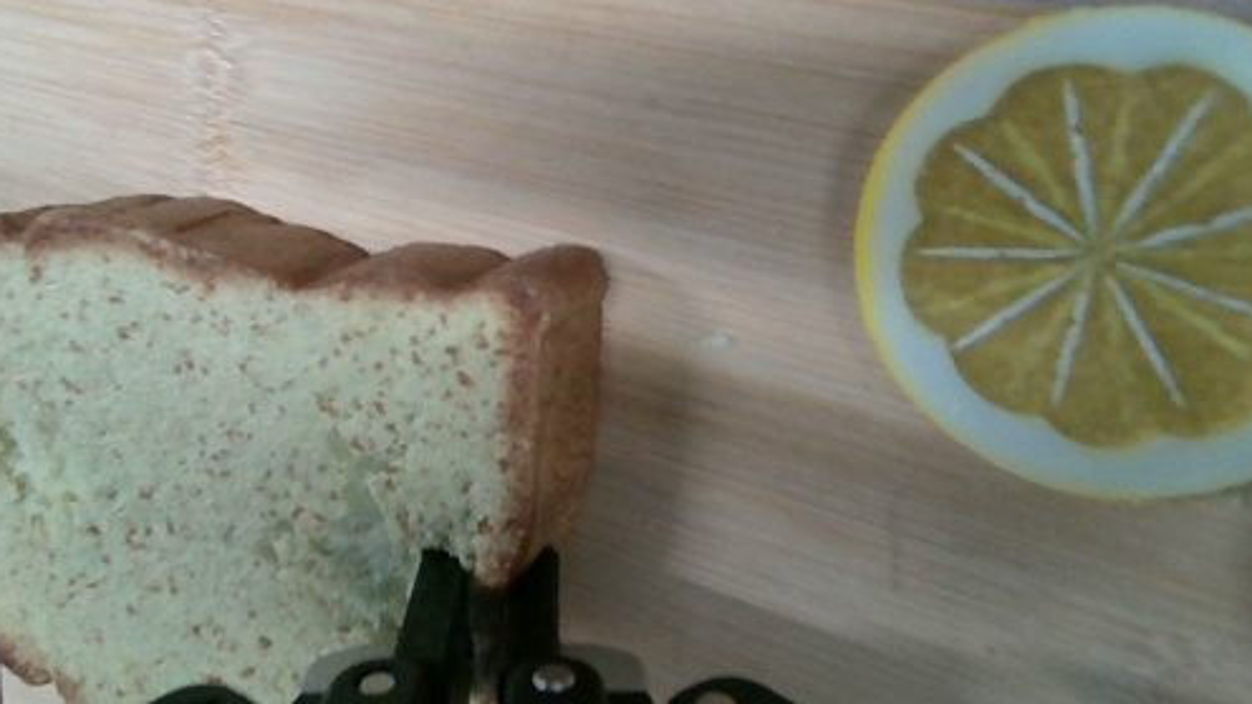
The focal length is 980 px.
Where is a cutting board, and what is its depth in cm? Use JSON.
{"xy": [1124, 674], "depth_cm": 12.6}
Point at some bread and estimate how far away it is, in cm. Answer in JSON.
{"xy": [210, 417], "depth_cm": 15.9}
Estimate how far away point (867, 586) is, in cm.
13.8
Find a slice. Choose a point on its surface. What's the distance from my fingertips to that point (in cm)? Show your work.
Where the fingertips would meet: at (491, 599), depth ≈ 16.4 cm
Slice: at (1109, 240), depth ≈ 11.2 cm
Forward = object depth − fingertip depth = 11.2 − 16.4 = -5.2 cm
Right of the fingertips ≈ 7.5 cm
Down from the fingertips ≈ -6.0 cm
Total distance = √(forward² + right² + down²) = √((-5.2)² + 7.5² + (-6.0)²) = 10.9 cm
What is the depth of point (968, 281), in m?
0.120
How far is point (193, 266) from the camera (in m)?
0.154
